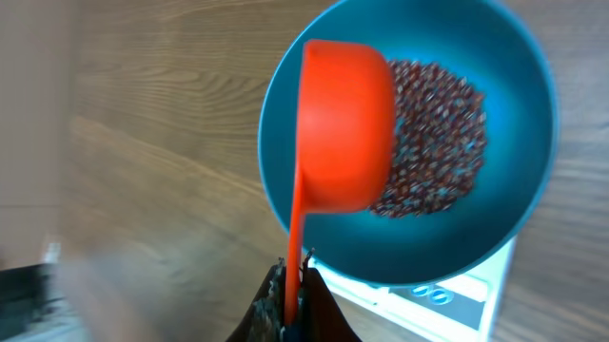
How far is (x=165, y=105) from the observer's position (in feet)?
1.569

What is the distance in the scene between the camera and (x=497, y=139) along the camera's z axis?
185 mm

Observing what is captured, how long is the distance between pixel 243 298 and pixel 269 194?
217 mm

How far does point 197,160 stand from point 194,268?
15.1cm

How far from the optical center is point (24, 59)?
0.643m

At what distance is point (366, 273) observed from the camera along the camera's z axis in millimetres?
177

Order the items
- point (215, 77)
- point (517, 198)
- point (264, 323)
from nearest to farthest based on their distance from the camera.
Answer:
point (264, 323) → point (517, 198) → point (215, 77)

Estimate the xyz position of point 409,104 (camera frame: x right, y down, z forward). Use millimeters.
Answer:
(73, -44, 208)

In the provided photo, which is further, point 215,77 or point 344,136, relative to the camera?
point 215,77

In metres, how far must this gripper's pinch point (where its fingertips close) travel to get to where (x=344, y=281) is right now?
0.194

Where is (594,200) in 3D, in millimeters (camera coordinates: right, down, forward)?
(183, 20, 192)

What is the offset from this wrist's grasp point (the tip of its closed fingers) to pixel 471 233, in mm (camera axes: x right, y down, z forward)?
(93, 0, 74)

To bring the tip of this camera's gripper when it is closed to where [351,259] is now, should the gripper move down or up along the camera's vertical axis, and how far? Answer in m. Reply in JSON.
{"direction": "down", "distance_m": 0.022}

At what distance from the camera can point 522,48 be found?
0.136 meters

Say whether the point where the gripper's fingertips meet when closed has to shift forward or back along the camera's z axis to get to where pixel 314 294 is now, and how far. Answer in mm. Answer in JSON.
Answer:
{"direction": "back", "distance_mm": 22}

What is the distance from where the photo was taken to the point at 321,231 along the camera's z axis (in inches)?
8.41

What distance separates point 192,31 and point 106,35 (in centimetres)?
29.4

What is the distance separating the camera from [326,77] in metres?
0.091

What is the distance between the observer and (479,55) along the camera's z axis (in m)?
0.182

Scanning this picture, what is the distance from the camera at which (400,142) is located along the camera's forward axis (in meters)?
0.213

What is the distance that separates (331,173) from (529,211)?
9.5 centimetres

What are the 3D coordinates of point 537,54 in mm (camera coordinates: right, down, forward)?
(97, -47, 126)

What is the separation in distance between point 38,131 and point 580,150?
924 mm

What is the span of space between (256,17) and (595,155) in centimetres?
34.2

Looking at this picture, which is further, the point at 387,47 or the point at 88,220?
the point at 88,220

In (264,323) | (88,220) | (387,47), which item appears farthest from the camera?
(88,220)

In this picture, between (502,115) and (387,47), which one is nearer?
(502,115)
